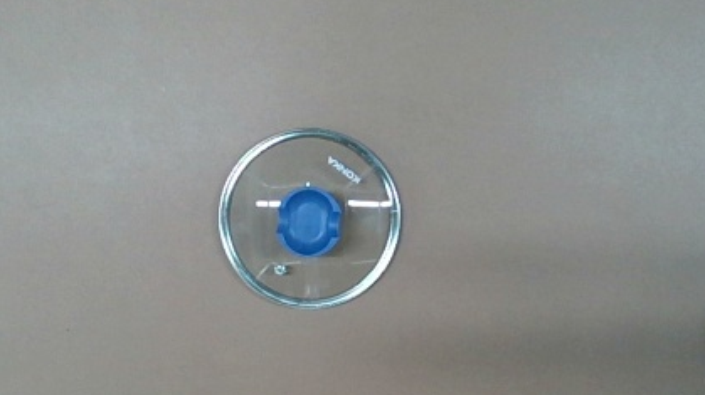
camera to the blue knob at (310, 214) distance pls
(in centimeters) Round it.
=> 57
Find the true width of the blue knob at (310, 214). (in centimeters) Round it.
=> 6
